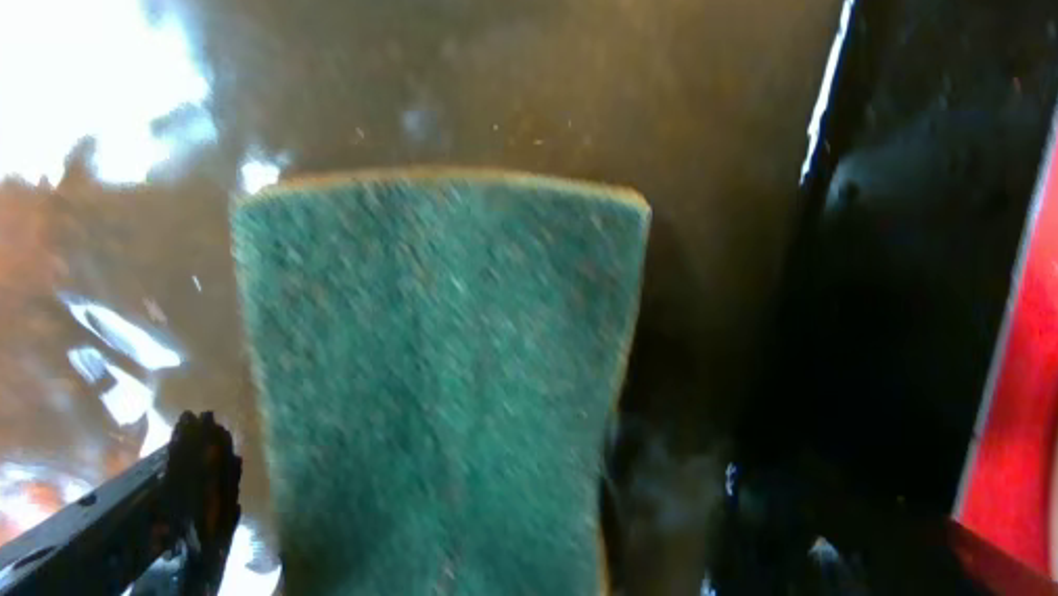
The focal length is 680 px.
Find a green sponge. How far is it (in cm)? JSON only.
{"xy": [431, 364], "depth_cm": 10.4}
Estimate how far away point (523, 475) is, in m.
0.108
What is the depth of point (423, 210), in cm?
10.1
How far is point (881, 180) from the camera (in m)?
0.099
